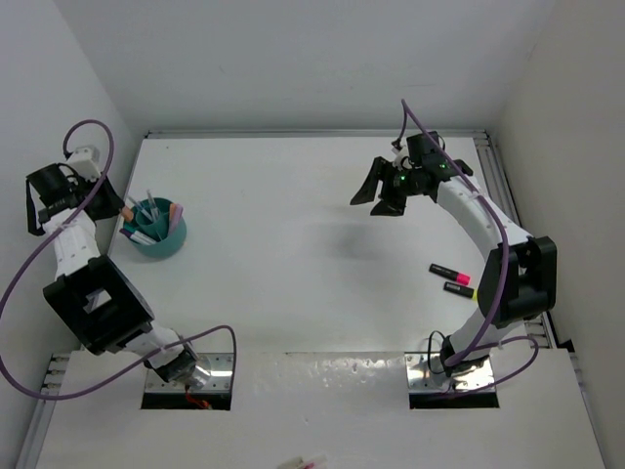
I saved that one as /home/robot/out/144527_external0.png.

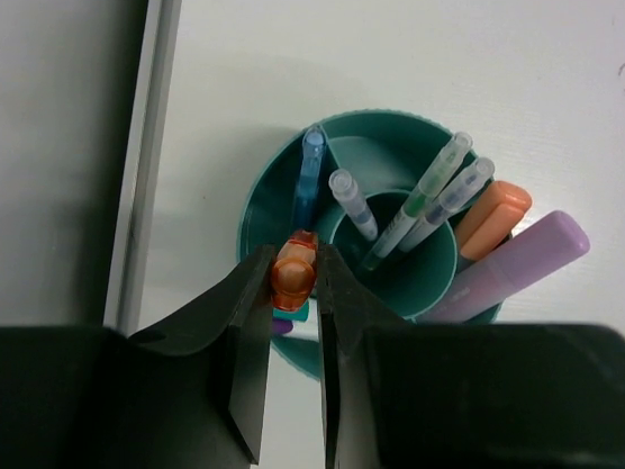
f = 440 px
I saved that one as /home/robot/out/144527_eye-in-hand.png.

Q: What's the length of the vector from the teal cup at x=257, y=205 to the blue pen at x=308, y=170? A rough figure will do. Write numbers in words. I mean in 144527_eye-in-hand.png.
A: Thirty-three millimetres.
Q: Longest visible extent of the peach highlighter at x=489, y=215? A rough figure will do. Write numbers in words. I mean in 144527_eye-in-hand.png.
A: Forty-eight millimetres.
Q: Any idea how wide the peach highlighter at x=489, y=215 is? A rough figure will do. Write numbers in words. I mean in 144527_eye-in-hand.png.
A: Twenty-two millimetres.
